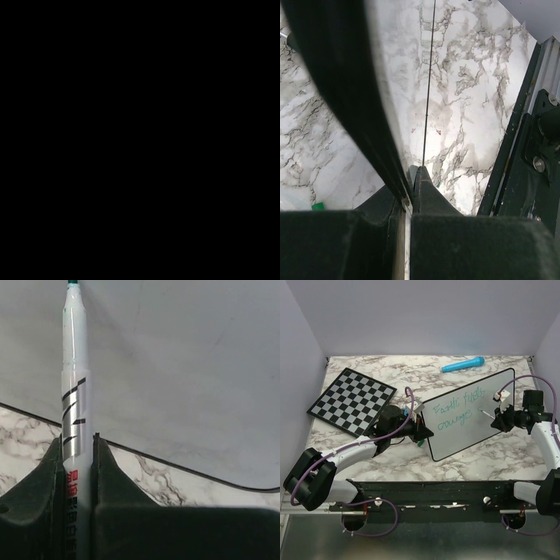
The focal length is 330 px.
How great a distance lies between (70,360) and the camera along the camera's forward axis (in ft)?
0.362

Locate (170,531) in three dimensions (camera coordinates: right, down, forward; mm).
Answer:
(3, 11, 33)

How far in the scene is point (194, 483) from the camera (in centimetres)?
27.1

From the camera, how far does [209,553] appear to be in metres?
0.033

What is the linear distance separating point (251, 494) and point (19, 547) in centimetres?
26.0

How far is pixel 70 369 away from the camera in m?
0.109

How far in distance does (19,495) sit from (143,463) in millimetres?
187

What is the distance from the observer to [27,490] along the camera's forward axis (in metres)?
0.084

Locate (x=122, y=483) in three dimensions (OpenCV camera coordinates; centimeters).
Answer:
(-0.5, 1.8, 9.5)

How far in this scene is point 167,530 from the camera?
33 mm

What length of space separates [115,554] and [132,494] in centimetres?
5.7

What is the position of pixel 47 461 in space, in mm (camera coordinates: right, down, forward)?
(-32, 14, 109)

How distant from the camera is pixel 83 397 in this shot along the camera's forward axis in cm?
10.9

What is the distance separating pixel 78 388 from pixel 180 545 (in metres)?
0.083

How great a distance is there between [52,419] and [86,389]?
15.0 cm

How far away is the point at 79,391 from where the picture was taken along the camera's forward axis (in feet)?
0.356

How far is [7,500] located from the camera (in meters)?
0.076

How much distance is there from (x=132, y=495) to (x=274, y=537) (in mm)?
55
